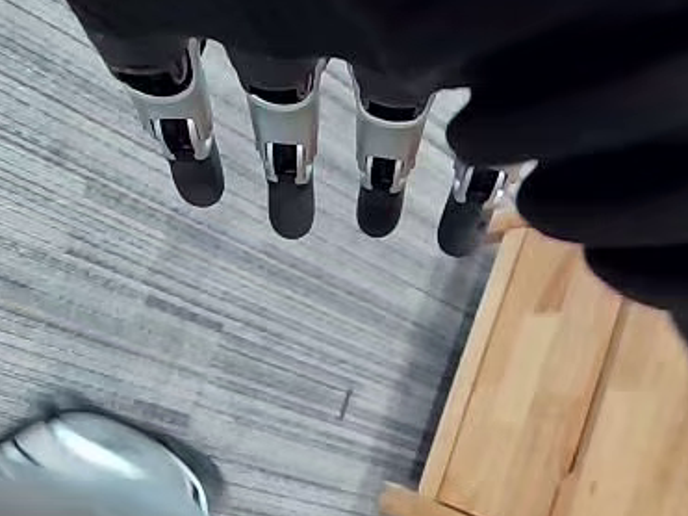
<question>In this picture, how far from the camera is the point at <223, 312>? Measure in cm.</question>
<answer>66.2 cm.</answer>
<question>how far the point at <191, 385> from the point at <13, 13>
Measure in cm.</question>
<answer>39.4 cm.</answer>
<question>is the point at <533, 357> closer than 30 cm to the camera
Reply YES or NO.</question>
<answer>NO.</answer>
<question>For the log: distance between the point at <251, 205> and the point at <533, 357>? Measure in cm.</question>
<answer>37.2 cm.</answer>
